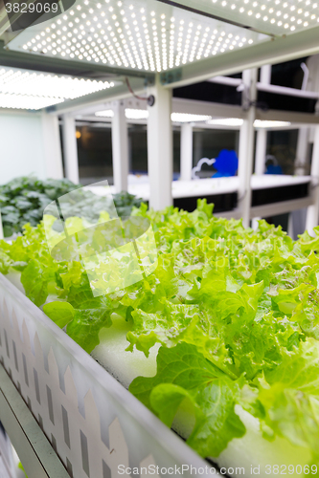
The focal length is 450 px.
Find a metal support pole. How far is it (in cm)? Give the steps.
Location: (246, 144)
Endpoints: (244, 225), (250, 70)
Span in pixels = sqrt((250 - 244)^2 + (225 - 70)^2) = 155 px
Actual span ≈ 78.3 cm
Distance from the camera = focal length * actual span / span in pixels = 450 * 78.3 / 155 = 227.3 cm
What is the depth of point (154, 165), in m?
1.541
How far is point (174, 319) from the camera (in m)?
0.783
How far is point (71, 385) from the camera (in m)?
0.795
